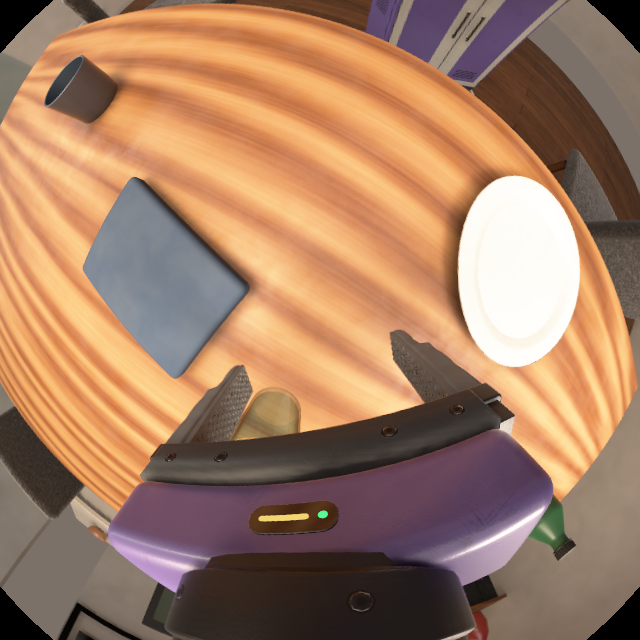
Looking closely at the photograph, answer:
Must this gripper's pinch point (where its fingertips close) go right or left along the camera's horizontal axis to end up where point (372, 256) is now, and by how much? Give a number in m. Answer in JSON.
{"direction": "right", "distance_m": 0.053}

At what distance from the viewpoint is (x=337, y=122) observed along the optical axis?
0.677ft

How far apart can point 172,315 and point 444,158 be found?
335mm

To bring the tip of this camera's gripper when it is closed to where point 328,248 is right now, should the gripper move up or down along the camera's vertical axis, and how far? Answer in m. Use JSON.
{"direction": "up", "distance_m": 0.102}

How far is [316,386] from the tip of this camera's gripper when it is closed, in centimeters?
9.6

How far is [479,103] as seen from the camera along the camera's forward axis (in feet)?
0.624

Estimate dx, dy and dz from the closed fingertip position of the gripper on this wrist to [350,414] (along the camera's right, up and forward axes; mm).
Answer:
(37, -78, 95)

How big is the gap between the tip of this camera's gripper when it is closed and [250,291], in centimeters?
11.2

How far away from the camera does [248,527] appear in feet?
0.125

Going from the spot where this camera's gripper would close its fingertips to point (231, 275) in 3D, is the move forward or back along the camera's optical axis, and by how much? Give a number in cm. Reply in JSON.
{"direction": "forward", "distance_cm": 3.5}

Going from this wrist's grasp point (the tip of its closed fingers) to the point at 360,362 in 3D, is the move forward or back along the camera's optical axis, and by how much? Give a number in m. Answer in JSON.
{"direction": "forward", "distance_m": 0.080}

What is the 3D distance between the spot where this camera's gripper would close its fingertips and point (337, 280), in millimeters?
96

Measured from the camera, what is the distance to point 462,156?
211 mm

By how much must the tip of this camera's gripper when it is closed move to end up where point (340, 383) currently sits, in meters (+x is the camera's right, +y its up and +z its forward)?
(0.023, -0.037, 0.086)

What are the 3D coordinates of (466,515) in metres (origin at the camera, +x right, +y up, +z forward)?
(0.026, -0.035, 0.030)

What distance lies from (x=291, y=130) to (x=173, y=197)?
5.78 inches

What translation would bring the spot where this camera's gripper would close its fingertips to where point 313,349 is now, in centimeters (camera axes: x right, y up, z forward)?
(-0.6, 0.2, 7.7)

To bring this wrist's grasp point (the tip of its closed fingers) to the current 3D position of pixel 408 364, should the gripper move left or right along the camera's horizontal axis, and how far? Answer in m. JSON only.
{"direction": "right", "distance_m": 0.053}

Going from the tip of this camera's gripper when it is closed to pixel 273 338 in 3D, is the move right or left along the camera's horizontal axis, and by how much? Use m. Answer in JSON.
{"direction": "left", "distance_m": 0.047}

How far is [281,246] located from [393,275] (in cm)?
11.5
